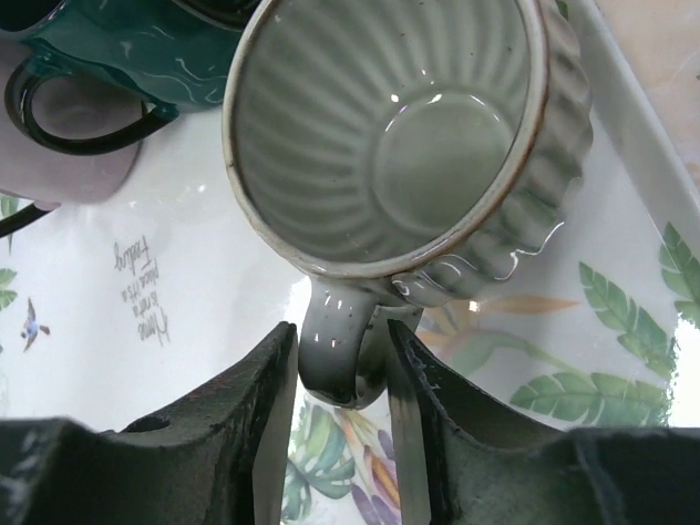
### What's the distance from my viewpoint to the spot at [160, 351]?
24.6 centimetres

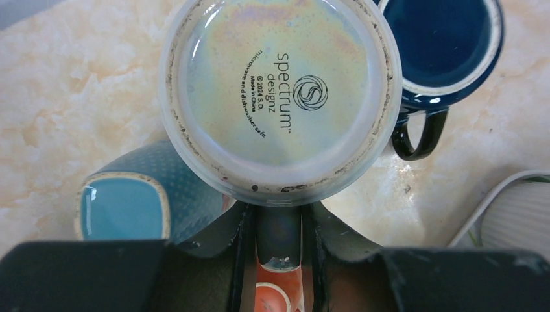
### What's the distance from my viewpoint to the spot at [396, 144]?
22.7 centimetres

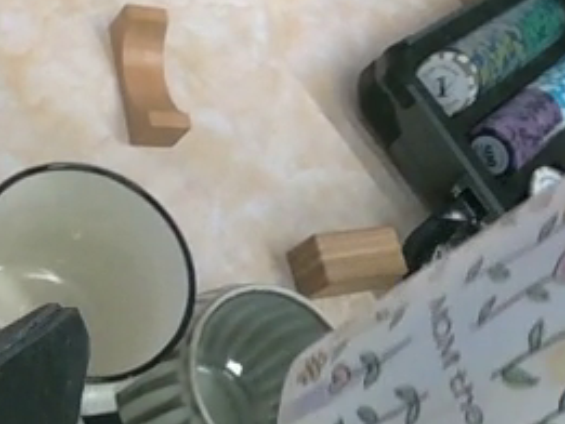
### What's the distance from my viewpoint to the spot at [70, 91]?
50.8 centimetres

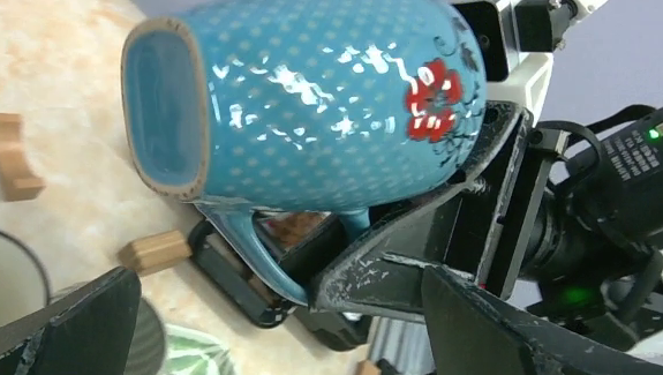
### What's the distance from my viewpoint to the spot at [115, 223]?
47.1 centimetres

